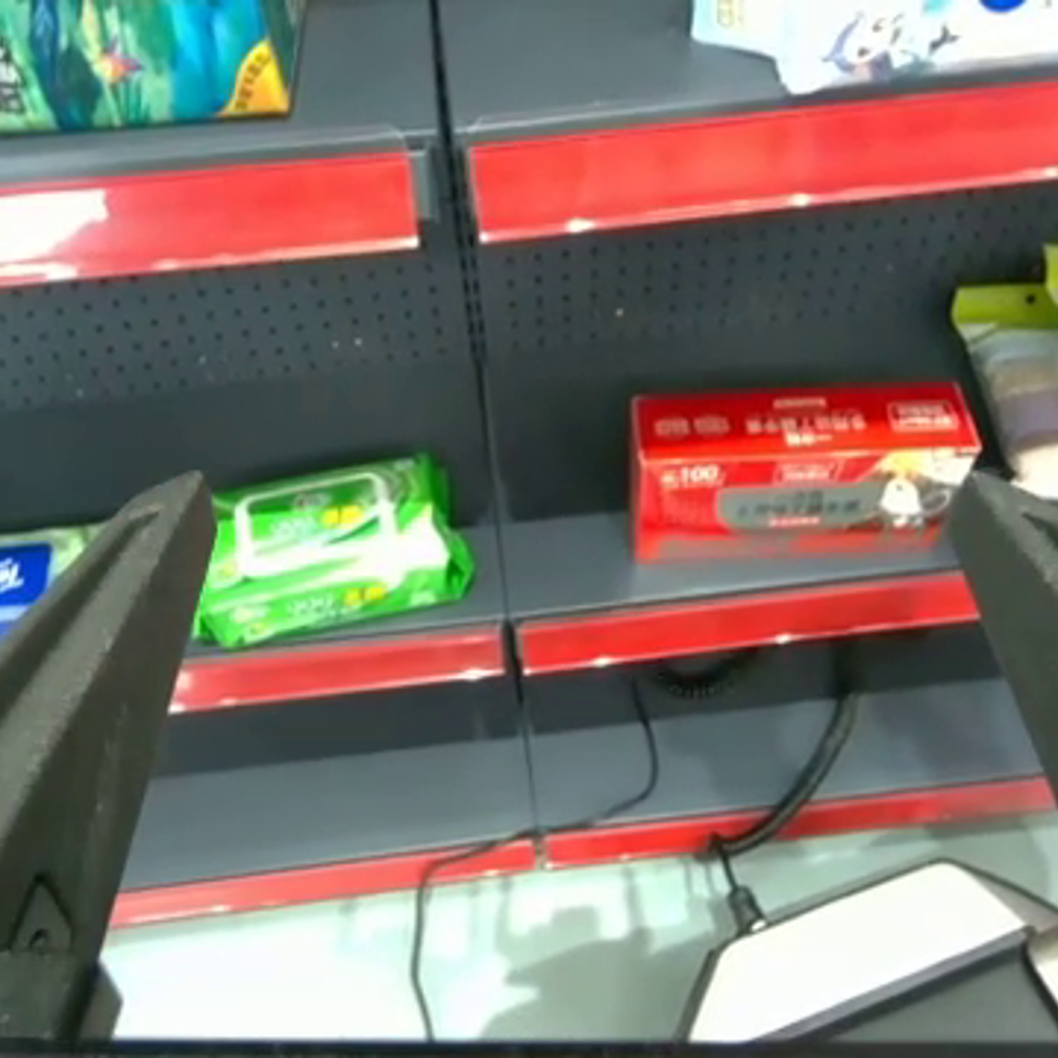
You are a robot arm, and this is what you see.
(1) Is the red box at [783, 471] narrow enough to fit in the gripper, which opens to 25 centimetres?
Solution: Yes
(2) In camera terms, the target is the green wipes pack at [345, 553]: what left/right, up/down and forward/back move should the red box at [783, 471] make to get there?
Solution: 27.5 centimetres left, 5.2 centimetres down, 1.1 centimetres forward
